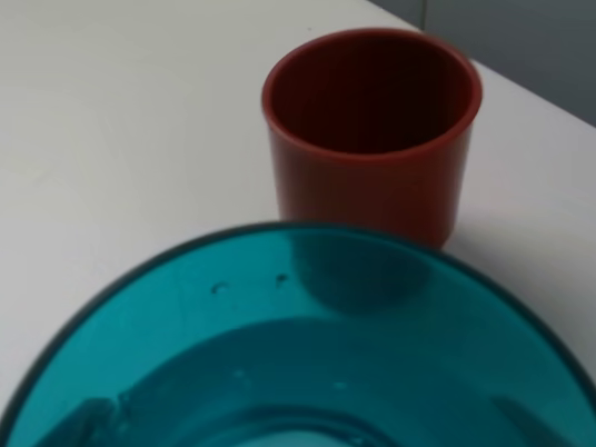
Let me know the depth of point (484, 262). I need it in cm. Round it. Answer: 31
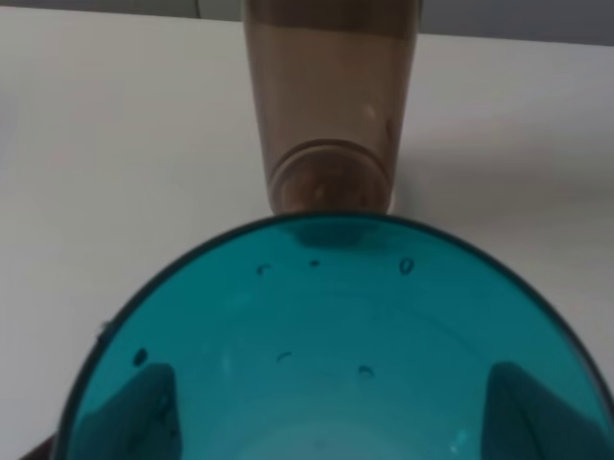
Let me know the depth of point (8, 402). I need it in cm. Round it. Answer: 24
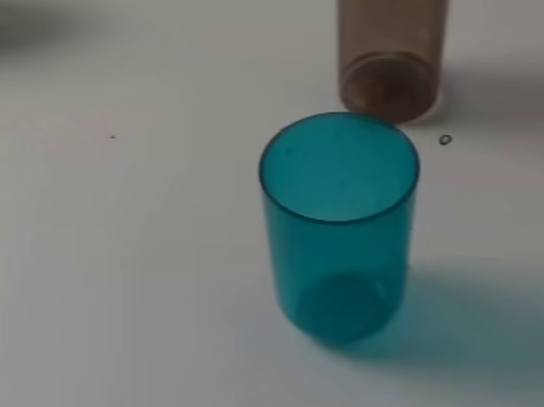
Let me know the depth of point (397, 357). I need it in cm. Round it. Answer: 44
